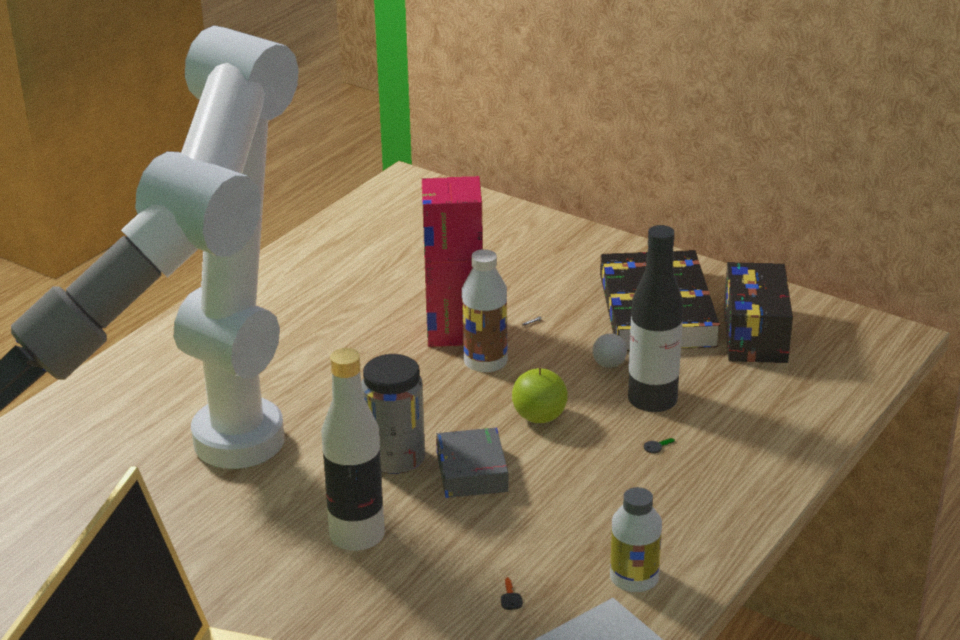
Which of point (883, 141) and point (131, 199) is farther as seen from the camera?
point (131, 199)

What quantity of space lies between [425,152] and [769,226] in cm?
58.3

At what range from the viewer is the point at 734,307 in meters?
2.055

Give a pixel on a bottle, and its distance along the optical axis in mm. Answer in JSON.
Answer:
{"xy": [636, 542], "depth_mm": 1688}

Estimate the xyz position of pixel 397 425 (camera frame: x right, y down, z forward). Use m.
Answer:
(-0.092, 0.117, 1.853)

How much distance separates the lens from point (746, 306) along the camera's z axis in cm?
205.6

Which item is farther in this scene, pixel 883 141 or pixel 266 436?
pixel 883 141

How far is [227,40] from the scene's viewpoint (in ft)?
5.668

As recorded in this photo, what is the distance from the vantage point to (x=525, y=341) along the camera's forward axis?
6.967ft

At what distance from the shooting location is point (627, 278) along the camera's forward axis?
218.7cm

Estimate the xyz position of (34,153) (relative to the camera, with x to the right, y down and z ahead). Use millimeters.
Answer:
(-894, -334, 3343)

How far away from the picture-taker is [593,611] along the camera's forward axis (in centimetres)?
169.6

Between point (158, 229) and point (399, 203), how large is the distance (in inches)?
35.48

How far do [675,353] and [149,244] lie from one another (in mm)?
679

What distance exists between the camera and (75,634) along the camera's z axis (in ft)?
4.821

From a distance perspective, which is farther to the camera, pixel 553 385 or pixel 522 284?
pixel 522 284

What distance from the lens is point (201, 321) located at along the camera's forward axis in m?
1.835

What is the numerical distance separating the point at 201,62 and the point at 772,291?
78.1cm
